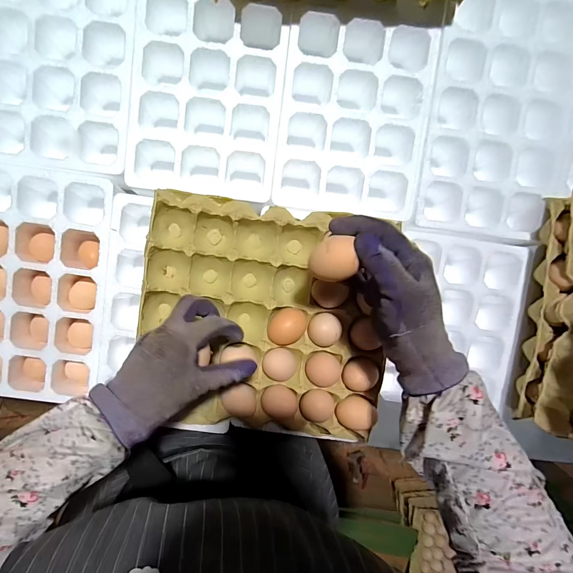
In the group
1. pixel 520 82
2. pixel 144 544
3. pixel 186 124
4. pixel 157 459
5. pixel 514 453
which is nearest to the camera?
pixel 144 544

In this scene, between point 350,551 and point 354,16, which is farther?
point 354,16

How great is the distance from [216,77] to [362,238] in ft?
0.975

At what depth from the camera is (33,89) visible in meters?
0.396

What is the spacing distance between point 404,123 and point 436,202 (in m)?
0.125

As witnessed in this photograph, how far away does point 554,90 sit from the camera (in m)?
0.483

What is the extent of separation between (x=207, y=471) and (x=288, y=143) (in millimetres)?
400

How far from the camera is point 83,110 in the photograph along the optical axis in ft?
1.315

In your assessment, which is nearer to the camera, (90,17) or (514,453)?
(514,453)

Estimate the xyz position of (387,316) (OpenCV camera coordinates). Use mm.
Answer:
(79, 28, 272)

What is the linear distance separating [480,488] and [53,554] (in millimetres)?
319

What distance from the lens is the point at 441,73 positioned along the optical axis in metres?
0.456

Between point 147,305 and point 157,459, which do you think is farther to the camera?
point 147,305

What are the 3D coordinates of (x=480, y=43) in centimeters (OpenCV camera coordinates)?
(22.8, -28.6, 46.3)

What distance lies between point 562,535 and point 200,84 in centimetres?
56.8

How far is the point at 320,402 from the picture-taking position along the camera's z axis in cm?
38.9

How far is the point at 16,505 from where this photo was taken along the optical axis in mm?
207

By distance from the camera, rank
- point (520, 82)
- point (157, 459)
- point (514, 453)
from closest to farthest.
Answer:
point (514, 453)
point (157, 459)
point (520, 82)

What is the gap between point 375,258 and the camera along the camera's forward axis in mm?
274

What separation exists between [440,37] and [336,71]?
130 millimetres

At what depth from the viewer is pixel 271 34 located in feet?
1.415

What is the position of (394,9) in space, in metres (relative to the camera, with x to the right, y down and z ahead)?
(0.123, -0.324, 0.450)

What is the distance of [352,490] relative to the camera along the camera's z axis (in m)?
1.152
